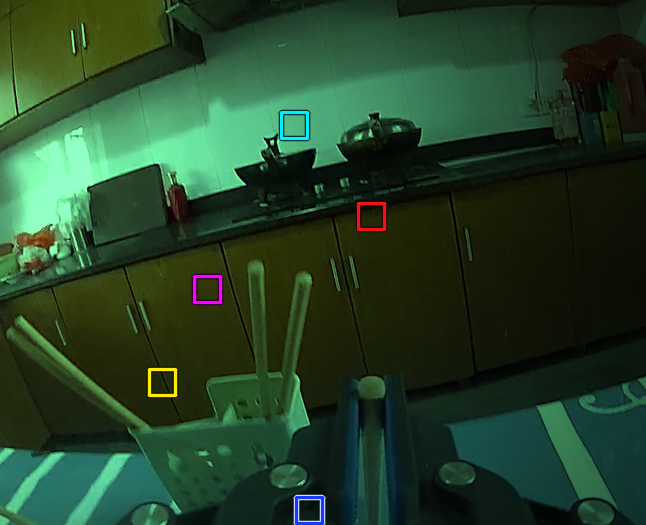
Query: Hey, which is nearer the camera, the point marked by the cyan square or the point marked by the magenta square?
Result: The point marked by the magenta square is in front.
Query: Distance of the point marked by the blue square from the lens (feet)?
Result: About 0.2 feet.
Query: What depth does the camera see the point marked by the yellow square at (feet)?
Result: It's about 5.2 feet away.
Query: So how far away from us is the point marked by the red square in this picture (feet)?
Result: Roughly 4.5 feet.
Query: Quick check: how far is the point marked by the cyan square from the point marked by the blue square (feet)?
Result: Approximately 6.2 feet.
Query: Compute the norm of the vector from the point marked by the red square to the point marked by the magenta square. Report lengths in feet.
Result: Roughly 1.9 feet in a straight line.
